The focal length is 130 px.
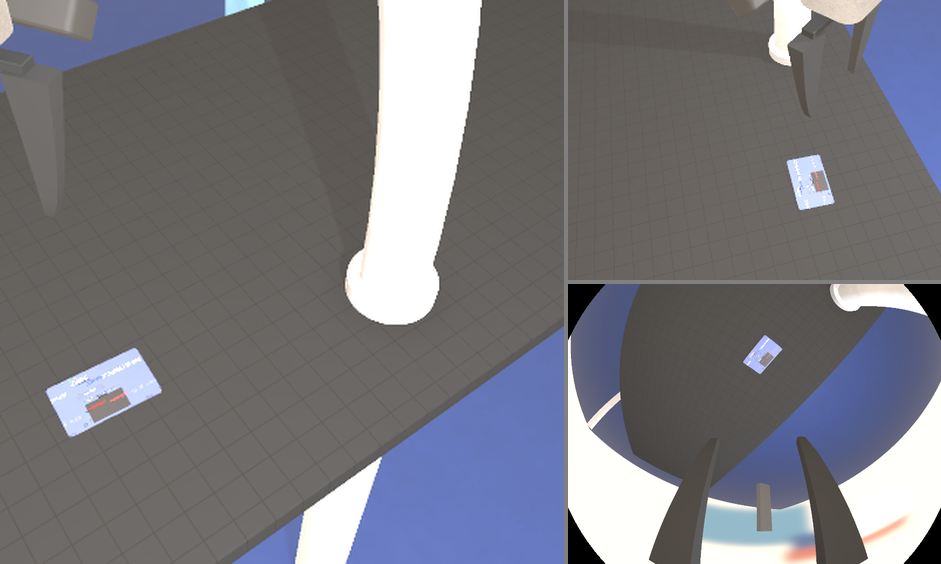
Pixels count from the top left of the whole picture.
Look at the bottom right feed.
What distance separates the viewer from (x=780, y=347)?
0.845ft

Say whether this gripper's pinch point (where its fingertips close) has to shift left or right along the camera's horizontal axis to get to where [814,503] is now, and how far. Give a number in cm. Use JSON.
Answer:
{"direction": "right", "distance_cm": 3.1}

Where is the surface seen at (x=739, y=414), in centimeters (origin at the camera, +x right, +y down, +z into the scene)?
(-4.5, -2.9, 38.5)

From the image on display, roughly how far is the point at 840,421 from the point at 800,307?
1.765 meters

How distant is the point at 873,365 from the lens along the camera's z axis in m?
0.962

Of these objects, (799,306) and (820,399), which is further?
(820,399)

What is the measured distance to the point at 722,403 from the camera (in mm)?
359

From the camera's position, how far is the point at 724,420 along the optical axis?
399mm

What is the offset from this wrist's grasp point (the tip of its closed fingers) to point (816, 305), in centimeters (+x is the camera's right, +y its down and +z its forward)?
(14.0, -28.7, 8.0)

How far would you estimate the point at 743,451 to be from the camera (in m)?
0.501

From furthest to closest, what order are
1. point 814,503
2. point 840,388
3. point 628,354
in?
point 840,388 > point 628,354 > point 814,503

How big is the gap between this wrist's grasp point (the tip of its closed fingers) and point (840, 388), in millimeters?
1570

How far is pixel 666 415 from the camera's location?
15.04 inches

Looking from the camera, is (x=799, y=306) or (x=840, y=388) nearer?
(x=799, y=306)

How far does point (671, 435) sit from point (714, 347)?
0.391 meters

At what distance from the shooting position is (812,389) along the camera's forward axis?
32.6 centimetres

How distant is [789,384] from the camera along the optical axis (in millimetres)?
319

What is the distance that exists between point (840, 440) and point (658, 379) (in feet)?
7.696

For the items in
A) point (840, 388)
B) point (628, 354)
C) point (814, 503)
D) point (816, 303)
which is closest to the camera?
point (814, 503)

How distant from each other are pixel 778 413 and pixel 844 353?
0.272 m

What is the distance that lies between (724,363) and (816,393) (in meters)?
1.284

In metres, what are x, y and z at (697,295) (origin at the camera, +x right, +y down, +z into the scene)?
(-0.130, -0.295, 0.160)

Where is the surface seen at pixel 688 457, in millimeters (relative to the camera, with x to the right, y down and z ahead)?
(-316, 159, 543)

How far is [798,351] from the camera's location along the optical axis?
26.1cm

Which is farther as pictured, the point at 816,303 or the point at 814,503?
the point at 816,303

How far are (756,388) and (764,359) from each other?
81 millimetres
